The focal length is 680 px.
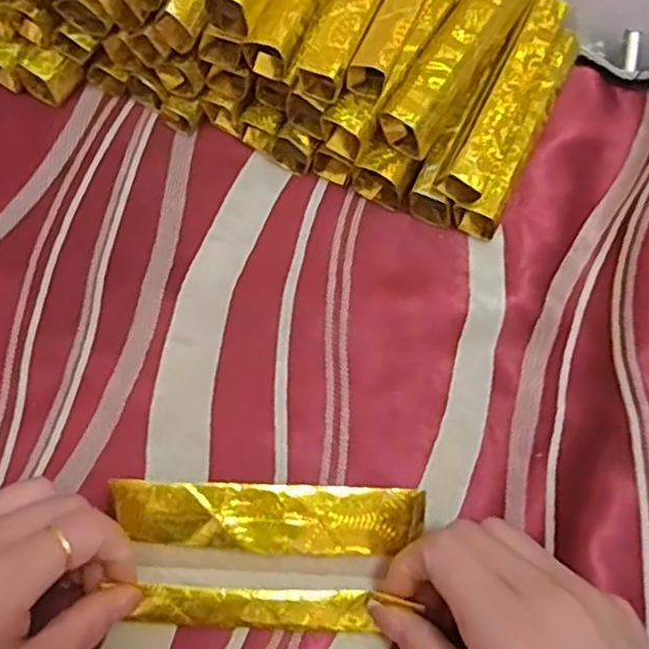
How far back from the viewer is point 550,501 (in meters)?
0.32

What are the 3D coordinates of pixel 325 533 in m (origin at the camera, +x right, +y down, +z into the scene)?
(0.000, 0.086, 0.284)

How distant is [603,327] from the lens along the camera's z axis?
350mm

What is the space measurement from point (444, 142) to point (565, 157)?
0.269ft

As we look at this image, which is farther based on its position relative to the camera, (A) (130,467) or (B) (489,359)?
(B) (489,359)

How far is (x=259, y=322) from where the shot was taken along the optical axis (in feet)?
1.08

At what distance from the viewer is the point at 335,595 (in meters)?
0.28

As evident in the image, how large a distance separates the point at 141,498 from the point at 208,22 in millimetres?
220

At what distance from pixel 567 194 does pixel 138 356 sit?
0.801 ft

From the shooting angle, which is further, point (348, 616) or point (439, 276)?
point (439, 276)

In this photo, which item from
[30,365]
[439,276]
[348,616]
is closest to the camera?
[348,616]

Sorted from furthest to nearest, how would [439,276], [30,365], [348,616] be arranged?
[439,276]
[30,365]
[348,616]

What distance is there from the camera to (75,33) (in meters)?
0.34

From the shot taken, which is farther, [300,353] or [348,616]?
[300,353]

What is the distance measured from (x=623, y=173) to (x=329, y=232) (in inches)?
6.60

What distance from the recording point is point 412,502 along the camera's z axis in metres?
0.29

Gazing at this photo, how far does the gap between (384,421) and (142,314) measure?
0.413 ft

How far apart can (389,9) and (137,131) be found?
146 millimetres

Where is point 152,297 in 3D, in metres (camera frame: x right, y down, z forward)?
(-0.084, -0.013, 0.330)

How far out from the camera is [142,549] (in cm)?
28.3

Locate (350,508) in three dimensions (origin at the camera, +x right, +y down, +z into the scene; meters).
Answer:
(0.010, 0.076, 0.286)

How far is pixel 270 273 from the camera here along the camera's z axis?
0.34m

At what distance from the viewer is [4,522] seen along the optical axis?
0.24 meters
